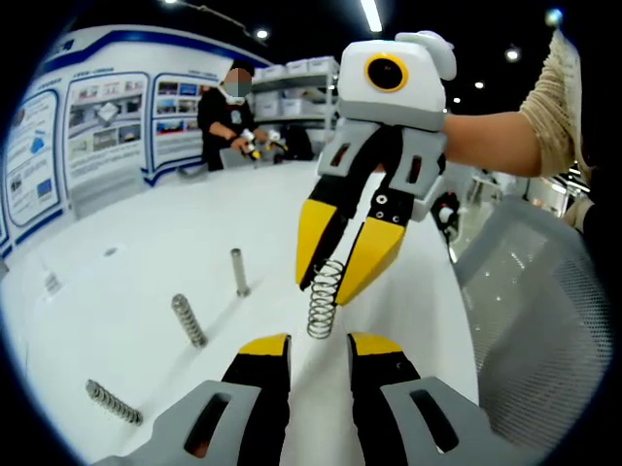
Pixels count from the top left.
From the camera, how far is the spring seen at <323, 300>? roughly 10.1cm
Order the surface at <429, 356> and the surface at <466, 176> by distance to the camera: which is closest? the surface at <429, 356>
